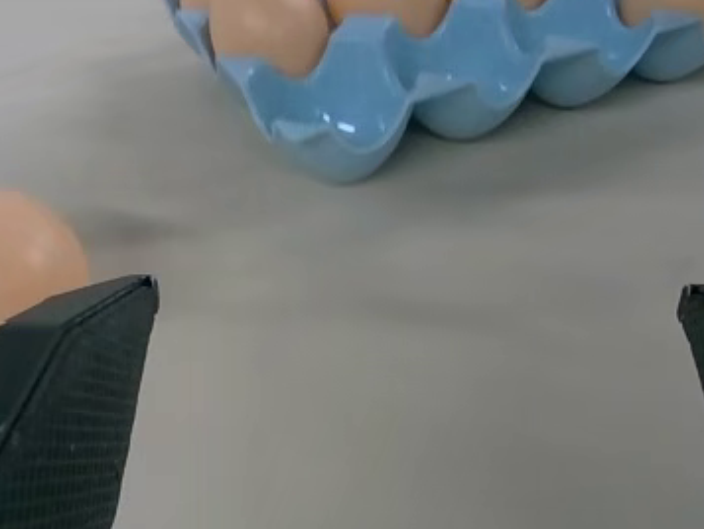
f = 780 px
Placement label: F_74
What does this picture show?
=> A glossy blue egg tray holding some brown eggs sits on a pale grey surface, with another brown egg at the left and dark gripper fingers at the edges.
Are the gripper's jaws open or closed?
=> Wide open
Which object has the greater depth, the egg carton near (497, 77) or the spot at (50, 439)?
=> The egg carton near (497, 77).
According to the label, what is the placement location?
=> The placement location is F_74.
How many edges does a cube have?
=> Twelve edges
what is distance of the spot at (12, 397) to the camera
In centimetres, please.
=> About 6.7 cm.
